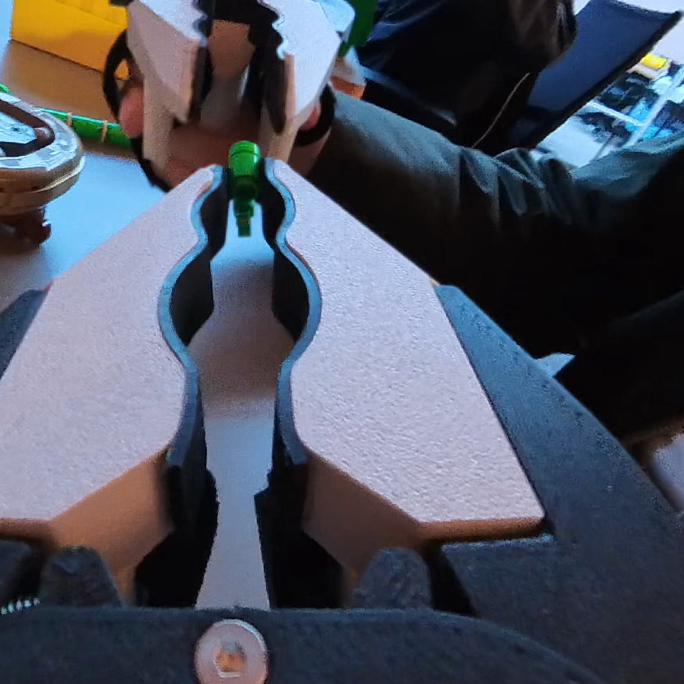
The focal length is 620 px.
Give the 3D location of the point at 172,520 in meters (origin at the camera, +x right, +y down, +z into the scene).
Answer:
(-0.021, 0.021, 0.077)

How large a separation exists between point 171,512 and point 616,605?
0.05 m

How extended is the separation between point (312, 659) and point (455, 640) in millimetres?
12

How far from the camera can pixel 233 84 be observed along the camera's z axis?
0.24 m

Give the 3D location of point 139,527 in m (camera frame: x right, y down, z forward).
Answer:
(-0.024, 0.020, 0.073)

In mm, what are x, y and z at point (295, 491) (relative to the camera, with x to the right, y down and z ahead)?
(-6, 16, 77)

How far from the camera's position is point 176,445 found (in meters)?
0.07

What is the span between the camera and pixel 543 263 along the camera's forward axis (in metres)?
0.42

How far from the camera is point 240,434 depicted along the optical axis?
290 millimetres

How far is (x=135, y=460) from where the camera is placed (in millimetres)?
71

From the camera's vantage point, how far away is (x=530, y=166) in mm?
441

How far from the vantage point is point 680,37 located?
3662mm

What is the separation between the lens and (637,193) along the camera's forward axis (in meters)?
0.41

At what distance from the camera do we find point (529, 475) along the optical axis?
76 mm
